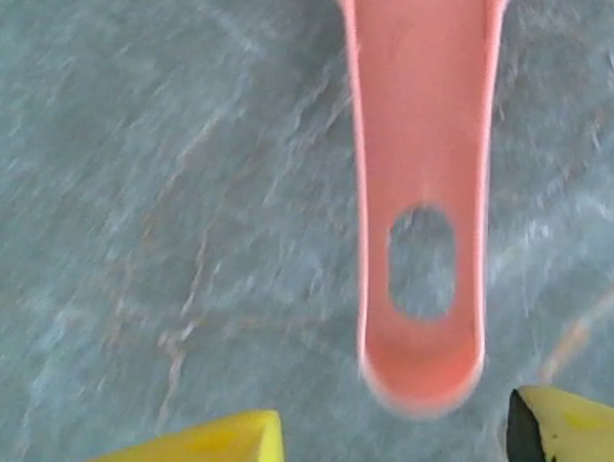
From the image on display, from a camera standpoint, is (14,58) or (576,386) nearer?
(14,58)

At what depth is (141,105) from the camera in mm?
156

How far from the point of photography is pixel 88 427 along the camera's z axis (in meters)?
0.206

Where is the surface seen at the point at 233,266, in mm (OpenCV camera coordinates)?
(-18, 9, 173)

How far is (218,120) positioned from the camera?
0.155 metres

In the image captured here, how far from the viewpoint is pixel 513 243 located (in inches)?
6.22

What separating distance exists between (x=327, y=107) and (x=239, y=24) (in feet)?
0.087

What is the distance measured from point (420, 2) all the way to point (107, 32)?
7.5cm

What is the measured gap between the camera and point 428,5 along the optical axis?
4.40 inches

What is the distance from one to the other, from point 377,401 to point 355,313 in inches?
1.18

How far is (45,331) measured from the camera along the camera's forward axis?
7.54 inches

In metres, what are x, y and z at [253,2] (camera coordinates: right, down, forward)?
(-0.012, -0.050, 0.141)

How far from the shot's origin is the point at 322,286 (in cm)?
17.2

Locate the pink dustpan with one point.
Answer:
(419, 113)

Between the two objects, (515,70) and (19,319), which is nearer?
(515,70)

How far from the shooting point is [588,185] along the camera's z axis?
5.84 inches

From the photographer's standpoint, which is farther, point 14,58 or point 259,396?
point 259,396
